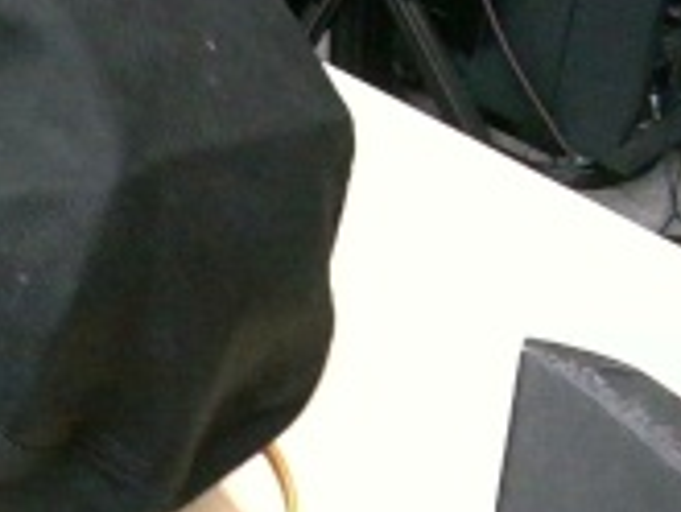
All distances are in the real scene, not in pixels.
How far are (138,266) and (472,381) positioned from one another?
261 millimetres

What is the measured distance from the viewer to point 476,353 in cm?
42.2

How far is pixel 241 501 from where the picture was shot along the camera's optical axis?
1.181ft

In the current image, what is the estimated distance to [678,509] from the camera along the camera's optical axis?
78mm

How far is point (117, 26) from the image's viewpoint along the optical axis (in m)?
0.182

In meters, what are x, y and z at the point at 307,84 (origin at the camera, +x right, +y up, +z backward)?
(-0.010, 0.044, -0.242)

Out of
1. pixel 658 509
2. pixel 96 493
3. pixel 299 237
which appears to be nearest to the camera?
pixel 658 509

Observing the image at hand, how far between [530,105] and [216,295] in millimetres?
1369

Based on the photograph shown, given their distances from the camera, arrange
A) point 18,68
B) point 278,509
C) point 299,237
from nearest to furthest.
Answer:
point 18,68, point 299,237, point 278,509

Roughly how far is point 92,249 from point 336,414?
0.806ft

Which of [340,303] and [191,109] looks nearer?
[191,109]

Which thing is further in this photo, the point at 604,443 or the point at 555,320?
the point at 555,320

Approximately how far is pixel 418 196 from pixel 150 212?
1.118 ft

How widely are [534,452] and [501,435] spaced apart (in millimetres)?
297

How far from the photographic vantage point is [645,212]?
1512mm

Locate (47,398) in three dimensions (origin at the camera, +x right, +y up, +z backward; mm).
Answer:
(-56, -27, -166)

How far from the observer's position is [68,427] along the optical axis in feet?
0.574

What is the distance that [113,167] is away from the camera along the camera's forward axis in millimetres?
167

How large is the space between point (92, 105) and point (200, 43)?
42 mm

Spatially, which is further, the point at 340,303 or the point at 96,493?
the point at 340,303

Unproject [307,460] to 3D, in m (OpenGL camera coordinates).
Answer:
(-0.014, -0.085, -0.377)

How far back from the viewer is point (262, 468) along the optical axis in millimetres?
372

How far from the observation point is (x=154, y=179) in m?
0.174
